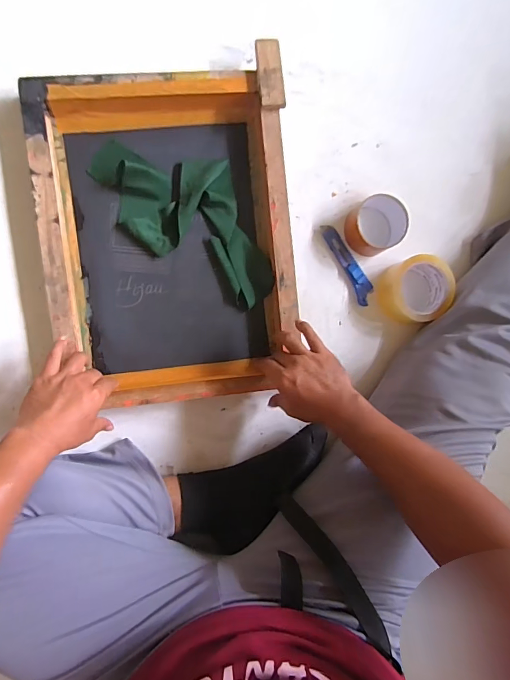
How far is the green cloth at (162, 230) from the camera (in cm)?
60.1
